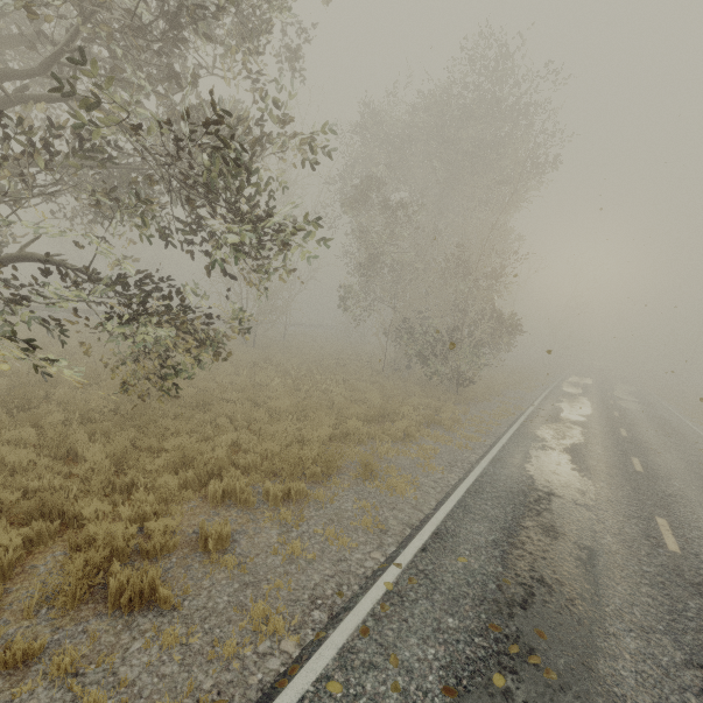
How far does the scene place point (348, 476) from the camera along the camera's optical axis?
818 cm

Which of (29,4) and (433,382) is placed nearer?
(29,4)

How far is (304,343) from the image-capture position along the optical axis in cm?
2926

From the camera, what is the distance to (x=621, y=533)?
6981 millimetres

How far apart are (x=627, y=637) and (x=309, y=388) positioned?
1137cm

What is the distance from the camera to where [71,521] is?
5.36m

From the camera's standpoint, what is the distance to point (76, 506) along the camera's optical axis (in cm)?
542

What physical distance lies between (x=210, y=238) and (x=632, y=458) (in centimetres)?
1382

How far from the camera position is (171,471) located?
6.69m

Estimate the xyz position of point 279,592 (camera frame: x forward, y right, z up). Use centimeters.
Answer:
(460, -91, -304)

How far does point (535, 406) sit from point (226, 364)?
1539 centimetres

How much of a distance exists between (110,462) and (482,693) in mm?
6353

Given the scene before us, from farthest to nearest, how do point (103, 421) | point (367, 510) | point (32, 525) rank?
point (103, 421), point (367, 510), point (32, 525)

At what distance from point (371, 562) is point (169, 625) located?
2698 millimetres

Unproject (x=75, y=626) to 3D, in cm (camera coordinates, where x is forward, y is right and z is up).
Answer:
(372, -285, -284)

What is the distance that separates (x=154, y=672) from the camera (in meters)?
3.41

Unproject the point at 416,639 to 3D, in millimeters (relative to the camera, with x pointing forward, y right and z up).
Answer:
(4007, 708, -3147)

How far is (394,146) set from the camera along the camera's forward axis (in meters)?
20.2

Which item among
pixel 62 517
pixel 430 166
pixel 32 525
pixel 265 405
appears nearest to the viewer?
pixel 32 525

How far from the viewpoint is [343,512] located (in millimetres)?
6686

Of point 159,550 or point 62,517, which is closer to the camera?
point 159,550

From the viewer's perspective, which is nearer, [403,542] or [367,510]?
[403,542]
